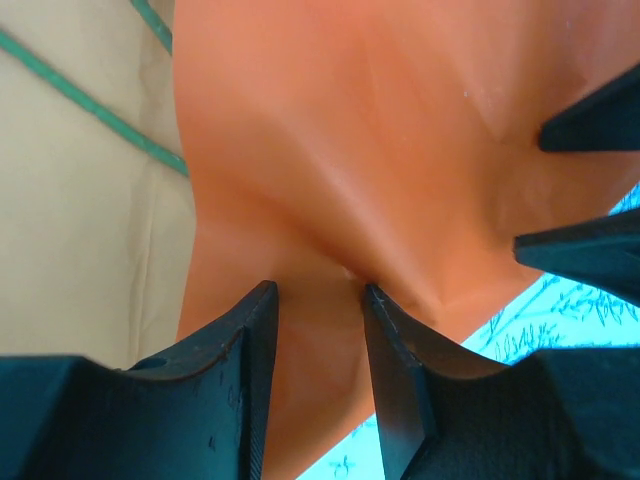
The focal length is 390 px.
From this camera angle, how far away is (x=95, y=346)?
14.5 cm

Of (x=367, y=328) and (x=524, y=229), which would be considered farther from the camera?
(x=524, y=229)

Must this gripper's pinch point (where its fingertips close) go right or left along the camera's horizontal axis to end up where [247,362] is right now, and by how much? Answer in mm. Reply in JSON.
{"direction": "left", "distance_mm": 17}

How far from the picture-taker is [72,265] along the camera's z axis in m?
0.14

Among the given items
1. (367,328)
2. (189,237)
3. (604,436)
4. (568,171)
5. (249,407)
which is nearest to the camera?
(604,436)

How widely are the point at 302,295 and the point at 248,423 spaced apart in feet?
0.20

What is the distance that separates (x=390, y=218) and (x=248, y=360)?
80mm

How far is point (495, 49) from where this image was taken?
159 millimetres

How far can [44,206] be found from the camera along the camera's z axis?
0.14m

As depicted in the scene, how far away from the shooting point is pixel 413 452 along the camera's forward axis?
66mm

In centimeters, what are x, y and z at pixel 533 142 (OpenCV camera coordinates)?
(9.3, -4.2, 16.6)

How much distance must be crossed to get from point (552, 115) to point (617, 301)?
9.1cm

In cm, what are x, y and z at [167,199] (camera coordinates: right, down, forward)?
(-5.5, -1.5, 14.5)

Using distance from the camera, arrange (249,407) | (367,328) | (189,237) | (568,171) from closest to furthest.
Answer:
(249,407)
(367,328)
(189,237)
(568,171)

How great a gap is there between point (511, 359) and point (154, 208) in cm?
16.1

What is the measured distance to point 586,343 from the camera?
17.7 cm

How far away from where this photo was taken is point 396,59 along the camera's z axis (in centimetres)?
15.1

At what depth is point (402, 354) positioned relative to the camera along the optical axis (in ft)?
0.26

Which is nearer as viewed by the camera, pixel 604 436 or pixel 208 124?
pixel 604 436

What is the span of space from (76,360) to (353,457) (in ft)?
0.51

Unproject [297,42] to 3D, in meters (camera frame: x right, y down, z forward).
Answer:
(-0.007, -0.071, 0.139)

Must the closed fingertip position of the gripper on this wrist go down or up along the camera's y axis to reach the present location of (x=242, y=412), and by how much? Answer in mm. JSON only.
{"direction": "down", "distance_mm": 19}

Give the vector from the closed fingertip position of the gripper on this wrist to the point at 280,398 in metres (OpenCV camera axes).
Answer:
(-0.015, 0.042, 0.001)

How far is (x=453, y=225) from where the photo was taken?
0.16 metres

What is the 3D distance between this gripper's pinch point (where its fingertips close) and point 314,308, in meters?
0.007

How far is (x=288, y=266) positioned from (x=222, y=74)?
0.07 meters
